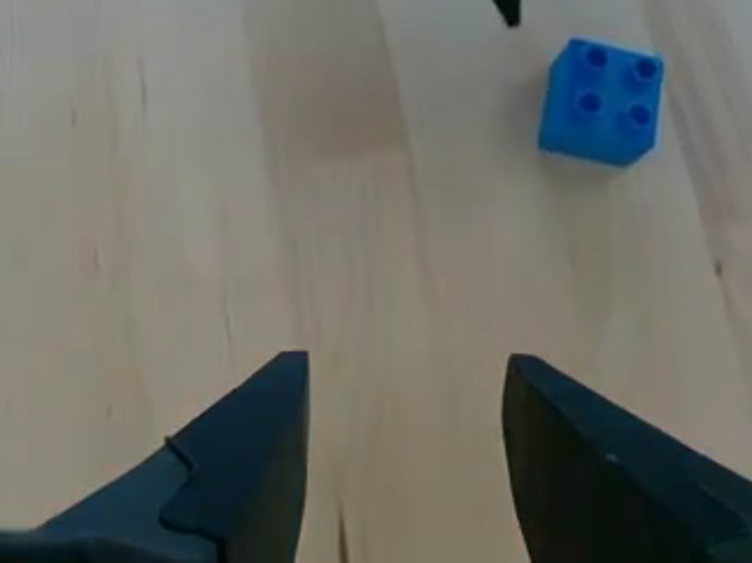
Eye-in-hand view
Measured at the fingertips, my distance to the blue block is 6.6 in.
